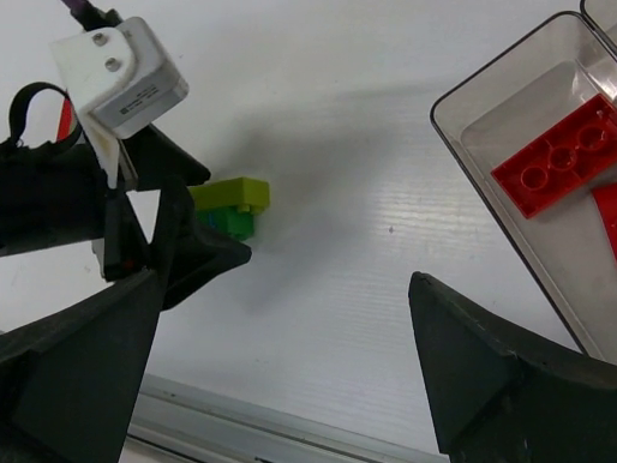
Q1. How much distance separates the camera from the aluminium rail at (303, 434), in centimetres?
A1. 33.9

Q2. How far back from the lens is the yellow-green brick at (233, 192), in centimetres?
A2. 33.3

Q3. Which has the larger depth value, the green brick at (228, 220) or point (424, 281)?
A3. green brick at (228, 220)

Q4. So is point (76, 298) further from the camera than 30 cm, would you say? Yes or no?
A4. yes

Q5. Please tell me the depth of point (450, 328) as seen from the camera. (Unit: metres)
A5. 0.108

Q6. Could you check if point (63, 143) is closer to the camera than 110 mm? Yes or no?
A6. no

